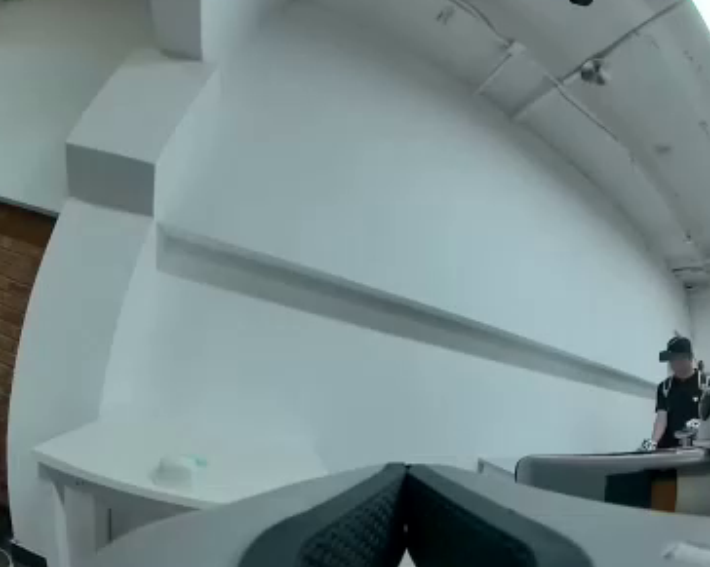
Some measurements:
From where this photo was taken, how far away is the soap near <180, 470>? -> 0.54 m
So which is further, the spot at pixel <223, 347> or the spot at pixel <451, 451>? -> the spot at pixel <451, 451>
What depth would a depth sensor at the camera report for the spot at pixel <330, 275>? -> 1.20 m
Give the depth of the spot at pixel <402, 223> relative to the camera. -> 1.34 m
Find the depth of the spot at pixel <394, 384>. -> 1.32 m
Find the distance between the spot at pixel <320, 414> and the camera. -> 1.19 m
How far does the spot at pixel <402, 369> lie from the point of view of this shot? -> 1.35 m
